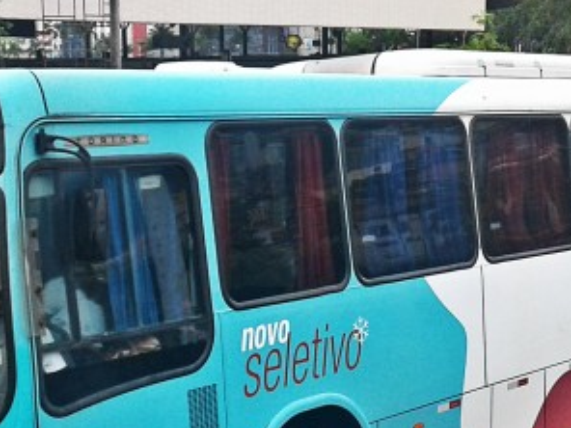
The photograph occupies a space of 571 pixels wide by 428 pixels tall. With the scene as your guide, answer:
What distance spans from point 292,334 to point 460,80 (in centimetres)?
247

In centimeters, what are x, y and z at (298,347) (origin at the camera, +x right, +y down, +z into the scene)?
(7, 71, 682)

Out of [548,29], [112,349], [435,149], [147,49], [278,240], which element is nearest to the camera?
[112,349]

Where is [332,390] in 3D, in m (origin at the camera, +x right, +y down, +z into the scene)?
(0.26, 0.97, 7.07)

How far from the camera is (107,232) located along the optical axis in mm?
5779

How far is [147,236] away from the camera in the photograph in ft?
19.7

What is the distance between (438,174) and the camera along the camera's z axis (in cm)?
802

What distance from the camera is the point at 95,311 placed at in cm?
569

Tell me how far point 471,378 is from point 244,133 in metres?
2.50

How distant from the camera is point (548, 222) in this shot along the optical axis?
899 centimetres

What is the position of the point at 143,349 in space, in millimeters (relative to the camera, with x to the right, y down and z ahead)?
(-652, 624, 5907)

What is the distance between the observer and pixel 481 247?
27.2ft

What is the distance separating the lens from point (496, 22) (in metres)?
40.3

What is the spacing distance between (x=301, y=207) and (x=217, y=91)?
0.83 metres

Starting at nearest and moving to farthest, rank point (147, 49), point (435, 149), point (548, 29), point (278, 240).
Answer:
1. point (278, 240)
2. point (435, 149)
3. point (548, 29)
4. point (147, 49)

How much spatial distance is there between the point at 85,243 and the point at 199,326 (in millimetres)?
856

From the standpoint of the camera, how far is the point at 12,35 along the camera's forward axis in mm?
46506

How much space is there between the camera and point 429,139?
26.2 feet

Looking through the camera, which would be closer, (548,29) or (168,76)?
(168,76)

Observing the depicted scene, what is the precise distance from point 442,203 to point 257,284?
6.00ft

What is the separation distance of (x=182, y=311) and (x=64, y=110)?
115cm

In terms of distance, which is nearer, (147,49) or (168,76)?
(168,76)

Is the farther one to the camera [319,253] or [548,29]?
[548,29]
